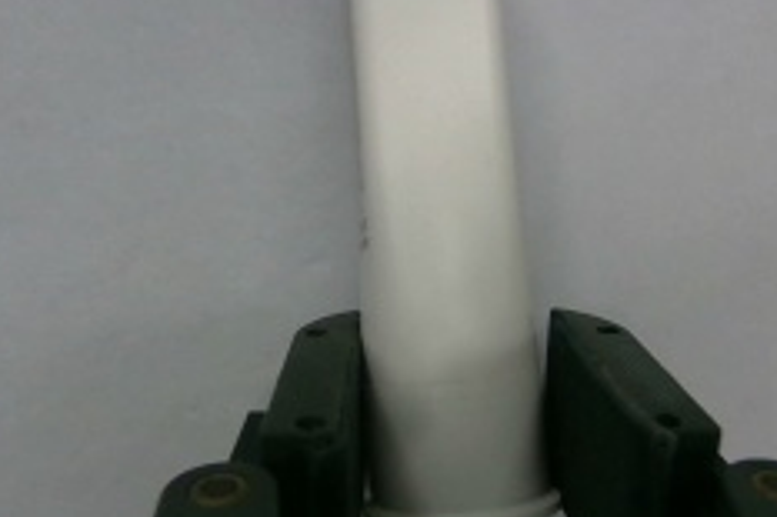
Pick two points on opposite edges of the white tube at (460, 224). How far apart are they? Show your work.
True size ≈ 1.9 cm
Edge pixels: (367, 228), (517, 223)
Apparent size = √((517 − 367)² + (228 − 223)²) = 150 px
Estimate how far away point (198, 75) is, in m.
0.109
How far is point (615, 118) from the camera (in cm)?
11.5
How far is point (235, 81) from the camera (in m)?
0.110
